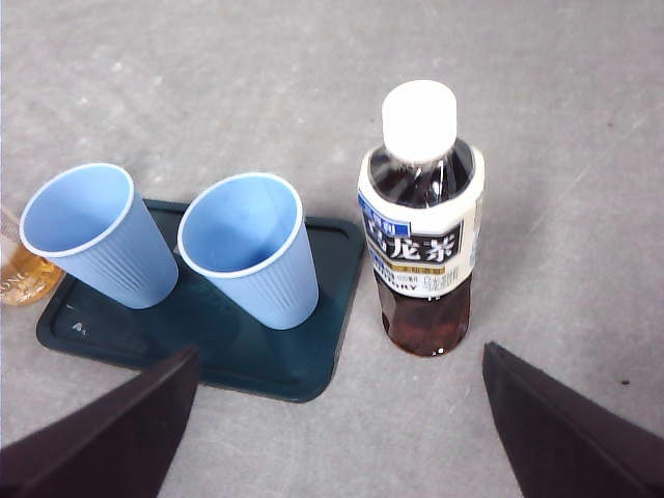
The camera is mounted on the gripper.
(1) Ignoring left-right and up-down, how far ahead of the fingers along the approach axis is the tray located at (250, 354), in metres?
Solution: 0.209 metres.
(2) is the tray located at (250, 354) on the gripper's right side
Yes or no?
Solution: No.
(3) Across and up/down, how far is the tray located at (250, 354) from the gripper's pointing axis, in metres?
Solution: Left 0.071 metres, then down 0.140 metres.
